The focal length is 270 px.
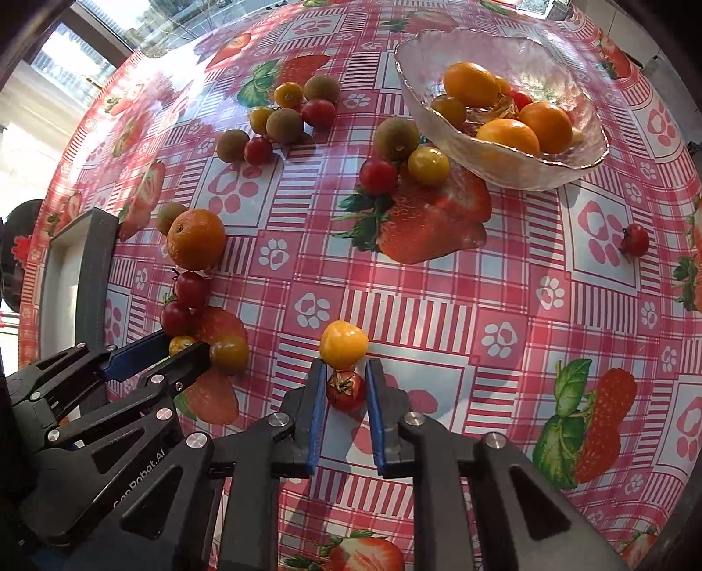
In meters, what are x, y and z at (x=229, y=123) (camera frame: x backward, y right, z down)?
(-0.182, -0.100, -0.153)

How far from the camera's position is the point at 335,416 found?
0.13m

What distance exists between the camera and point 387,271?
0.446ft

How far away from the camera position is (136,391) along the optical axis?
0.09 metres

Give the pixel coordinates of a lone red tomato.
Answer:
(635, 240)

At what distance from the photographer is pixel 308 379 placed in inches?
4.10

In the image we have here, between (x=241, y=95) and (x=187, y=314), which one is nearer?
(x=187, y=314)

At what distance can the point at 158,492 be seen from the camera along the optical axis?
0.147 ft

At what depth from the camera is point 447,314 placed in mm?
126

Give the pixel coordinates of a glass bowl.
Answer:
[571,169]

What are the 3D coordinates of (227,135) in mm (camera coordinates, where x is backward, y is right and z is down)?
(-151, -82, -116)

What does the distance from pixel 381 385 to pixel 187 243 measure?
4.99 inches

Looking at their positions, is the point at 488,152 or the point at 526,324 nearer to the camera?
the point at 488,152

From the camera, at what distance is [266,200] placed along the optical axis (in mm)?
159

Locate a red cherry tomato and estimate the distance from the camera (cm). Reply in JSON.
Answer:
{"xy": [345, 390], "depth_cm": 11.9}

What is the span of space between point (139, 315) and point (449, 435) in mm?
227

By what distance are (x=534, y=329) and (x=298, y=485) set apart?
0.16 metres

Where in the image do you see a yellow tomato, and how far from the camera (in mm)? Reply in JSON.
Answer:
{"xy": [343, 350], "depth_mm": 116}

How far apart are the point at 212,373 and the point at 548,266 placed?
0.682 feet

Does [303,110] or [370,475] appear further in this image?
[303,110]

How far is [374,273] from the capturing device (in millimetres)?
137
